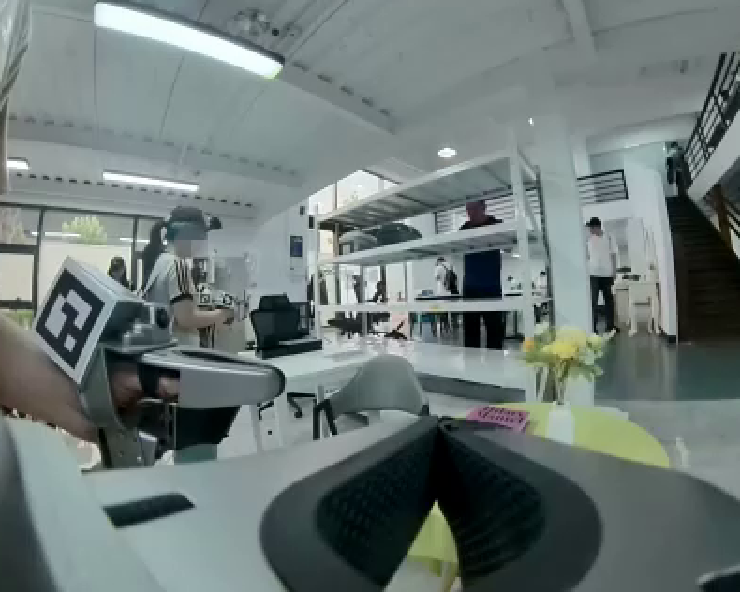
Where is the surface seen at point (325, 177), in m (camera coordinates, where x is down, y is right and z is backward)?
(-1.597, -0.656, -3.705)

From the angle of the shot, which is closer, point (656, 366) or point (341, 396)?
point (341, 396)

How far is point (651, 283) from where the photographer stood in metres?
2.60

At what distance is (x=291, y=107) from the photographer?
2440mm

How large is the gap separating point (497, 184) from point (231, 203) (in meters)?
5.10

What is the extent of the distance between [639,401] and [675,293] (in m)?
1.97

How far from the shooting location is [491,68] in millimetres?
1733

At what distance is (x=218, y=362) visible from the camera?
0.22m

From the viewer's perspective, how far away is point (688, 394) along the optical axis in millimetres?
1090

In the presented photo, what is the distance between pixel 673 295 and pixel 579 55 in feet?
9.21

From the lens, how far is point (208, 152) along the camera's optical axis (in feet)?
10.58

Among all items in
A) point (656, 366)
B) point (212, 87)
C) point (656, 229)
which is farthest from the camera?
point (656, 229)

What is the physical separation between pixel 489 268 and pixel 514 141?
3.752ft

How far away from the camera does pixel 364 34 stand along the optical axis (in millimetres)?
1548

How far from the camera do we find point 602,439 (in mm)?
529

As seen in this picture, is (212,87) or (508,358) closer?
(508,358)

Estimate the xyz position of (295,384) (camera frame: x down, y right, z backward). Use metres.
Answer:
(0.409, -0.353, -1.315)

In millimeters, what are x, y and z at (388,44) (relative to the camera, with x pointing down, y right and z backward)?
(-1831, 39, -1623)

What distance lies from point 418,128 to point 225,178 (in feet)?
10.59

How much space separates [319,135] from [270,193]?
2.20 m

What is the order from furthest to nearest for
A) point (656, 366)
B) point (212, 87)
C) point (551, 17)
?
point (212, 87) → point (656, 366) → point (551, 17)

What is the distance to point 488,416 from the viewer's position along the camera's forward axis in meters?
0.73
